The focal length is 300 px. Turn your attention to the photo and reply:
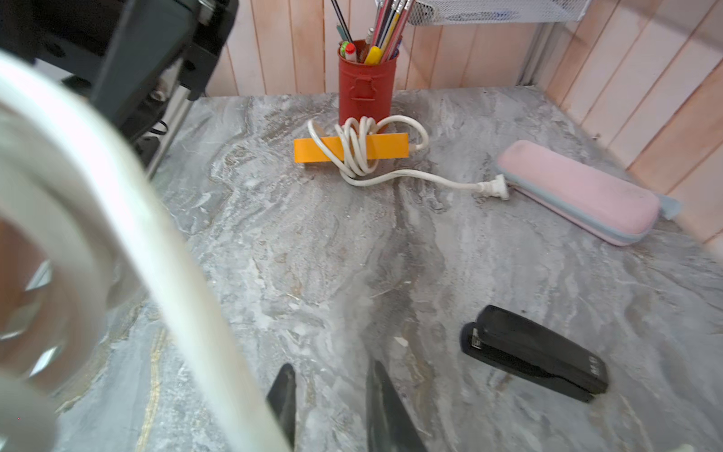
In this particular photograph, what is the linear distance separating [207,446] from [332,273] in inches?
6.98

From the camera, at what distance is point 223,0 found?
4.86 inches

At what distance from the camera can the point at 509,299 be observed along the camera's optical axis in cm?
33.7

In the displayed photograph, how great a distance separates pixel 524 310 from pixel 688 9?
0.441 metres

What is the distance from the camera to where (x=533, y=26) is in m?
0.626

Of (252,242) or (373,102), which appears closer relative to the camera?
(252,242)

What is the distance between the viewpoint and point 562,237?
393 millimetres

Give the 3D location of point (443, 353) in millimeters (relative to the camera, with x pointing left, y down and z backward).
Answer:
(-74, 110, -298)

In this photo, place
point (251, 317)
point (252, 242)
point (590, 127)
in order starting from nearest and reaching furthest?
point (251, 317)
point (252, 242)
point (590, 127)

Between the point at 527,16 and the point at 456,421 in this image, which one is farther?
the point at 527,16

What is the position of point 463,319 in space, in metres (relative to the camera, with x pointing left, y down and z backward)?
(-0.100, 0.086, -0.321)

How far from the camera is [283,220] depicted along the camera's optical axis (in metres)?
0.389

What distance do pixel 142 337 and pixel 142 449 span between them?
3.59 inches

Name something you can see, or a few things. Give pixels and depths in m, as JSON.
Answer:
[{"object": "pink case", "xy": [575, 194], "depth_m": 0.394}, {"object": "wrapped yellow strip", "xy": [350, 148], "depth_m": 0.399}, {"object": "red pencil cup", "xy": [367, 85], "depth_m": 0.451}, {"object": "black stapler", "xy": [533, 354], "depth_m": 0.271}]

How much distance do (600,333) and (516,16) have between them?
478 mm

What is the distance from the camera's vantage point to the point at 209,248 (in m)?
0.355

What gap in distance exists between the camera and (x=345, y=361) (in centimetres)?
28.8

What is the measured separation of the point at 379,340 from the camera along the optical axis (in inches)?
11.88
